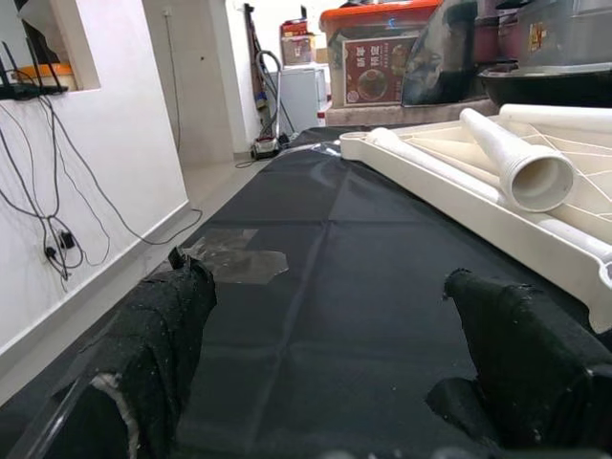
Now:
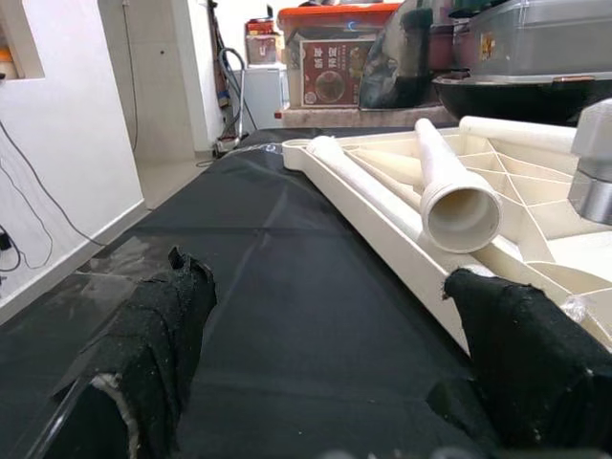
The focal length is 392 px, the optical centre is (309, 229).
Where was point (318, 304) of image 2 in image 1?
[395, 286]
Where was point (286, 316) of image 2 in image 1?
[366, 296]
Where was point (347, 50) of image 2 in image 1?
[390, 47]
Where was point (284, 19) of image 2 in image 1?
[326, 20]
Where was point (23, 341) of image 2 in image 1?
hidden
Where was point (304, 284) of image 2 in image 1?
[378, 269]
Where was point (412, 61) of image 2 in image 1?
[456, 55]
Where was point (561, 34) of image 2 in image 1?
out of view
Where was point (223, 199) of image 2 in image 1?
[286, 195]
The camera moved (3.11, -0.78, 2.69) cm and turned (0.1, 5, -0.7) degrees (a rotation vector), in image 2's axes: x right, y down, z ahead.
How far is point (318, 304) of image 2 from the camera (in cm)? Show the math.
Same point in image 1: (395, 286)
Lens distortion: small
Corrected for the turn = (395, 286) rotated by (-0.1, -5, 0.7) degrees = (359, 287)
Parallax in x = 359 - 318 = 41 px
Pixels from centre = 359 - 309 = 50 px
Depth = (focal length * move right - pixels from centre * move ahead) / parallax = (392 * 3.11 - 50 * 2.69) / 41 = (1219.12 - 134.5) / 41 = 1084.62 / 41 = 26.5 cm
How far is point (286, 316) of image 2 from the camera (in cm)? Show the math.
Same point in image 1: (366, 296)
Lens distortion: small
Corrected for the turn = (366, 296) rotated by (-0.1, -5, 0.7) degrees = (331, 297)
Parallax in x = 331 - 286 = 45 px
Pixels from centre = 331 - 309 = 22 px
Depth = (focal length * move right - pixels from centre * move ahead) / parallax = (392 * 3.11 - 22 * 2.69) / 45 = (1219.12 - 59.18) / 45 = 1159.94 / 45 = 25.8 cm
